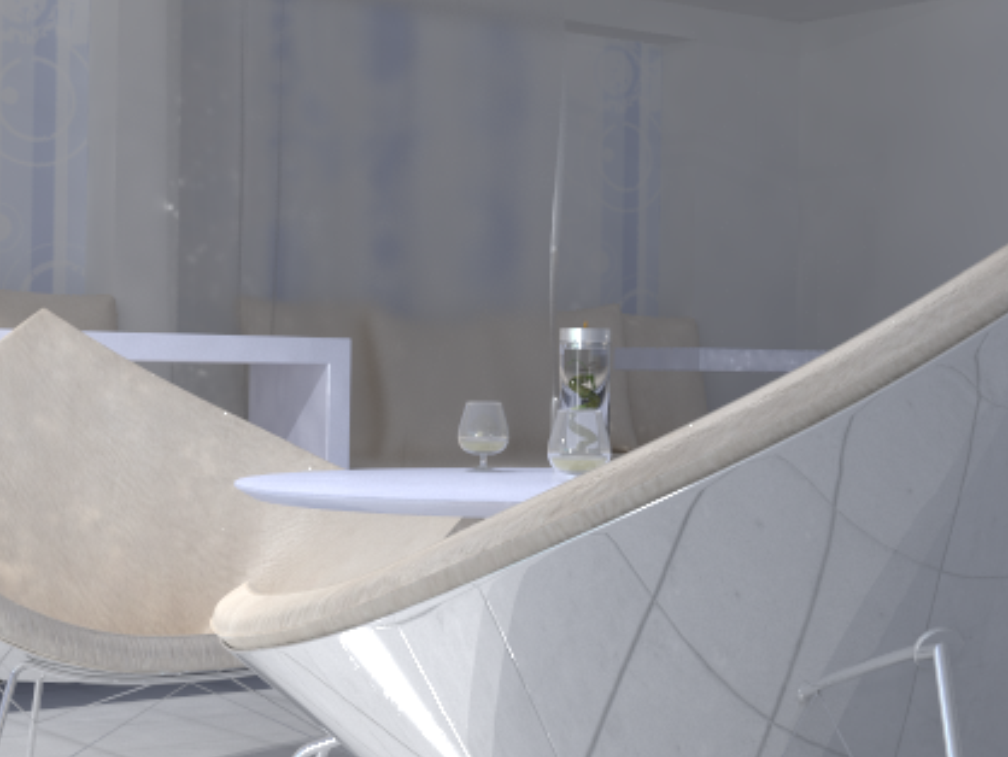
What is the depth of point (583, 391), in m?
2.567
